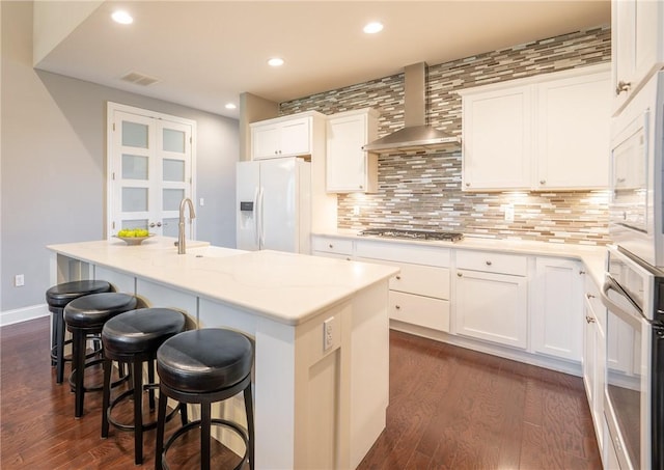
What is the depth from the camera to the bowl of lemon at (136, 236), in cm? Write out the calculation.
Edge pixels: (116, 235), (151, 235)
Real size across the line of sight ~ 27.8 cm
Apparent size = 151 - 116 = 35 px
Focal length ~ 340 px
Distance from the camera = focal length * real size / apparent size = 340 * 27.8 / 35 = 270.1 cm
